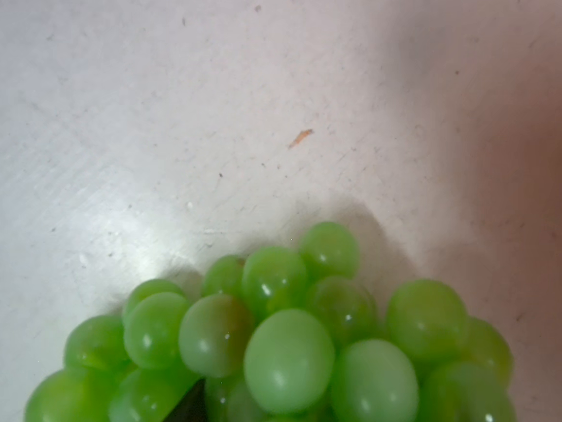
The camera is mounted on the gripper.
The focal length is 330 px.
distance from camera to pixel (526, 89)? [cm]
About 10.5 centimeters.
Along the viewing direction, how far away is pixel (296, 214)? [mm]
Looks like 112 millimeters.
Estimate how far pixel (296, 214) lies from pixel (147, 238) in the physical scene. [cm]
Best guess: 5.0 centimeters.
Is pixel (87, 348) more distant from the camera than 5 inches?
no
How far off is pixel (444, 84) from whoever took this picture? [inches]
4.2 inches, roughly.
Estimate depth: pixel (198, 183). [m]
0.114 meters.
